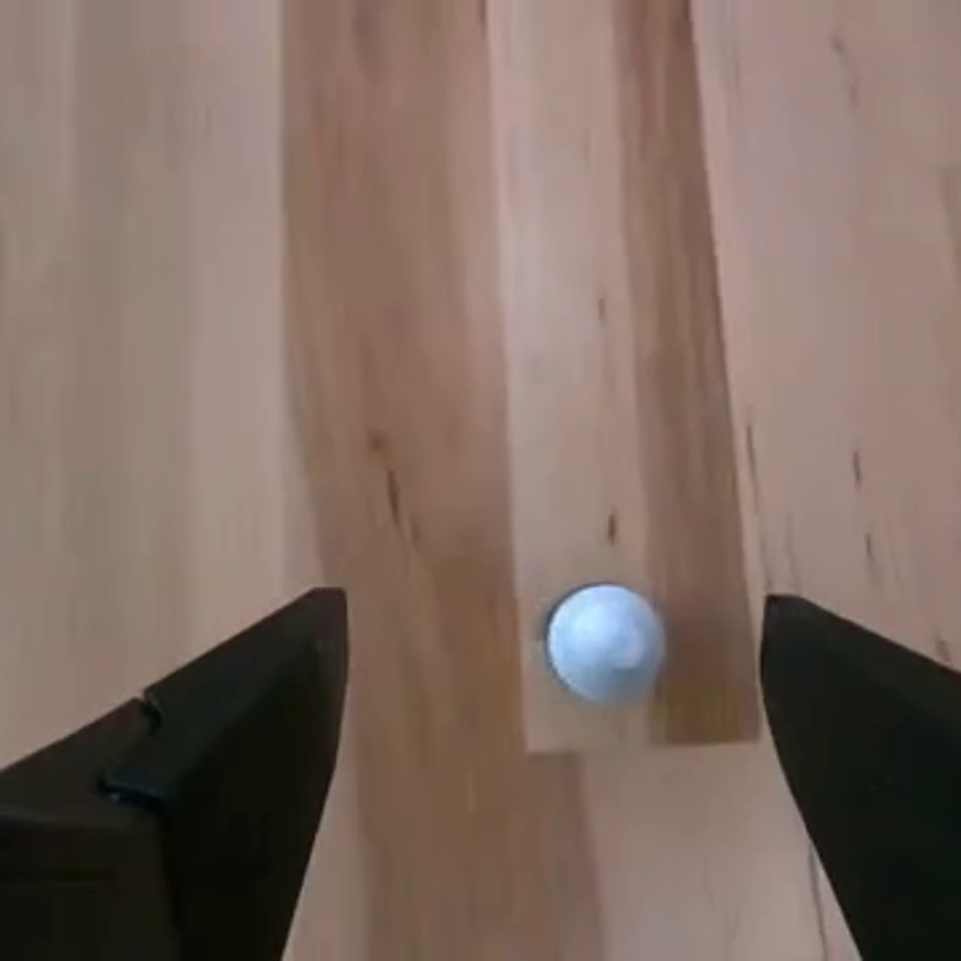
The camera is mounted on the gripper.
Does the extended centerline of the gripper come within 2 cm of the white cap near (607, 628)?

yes

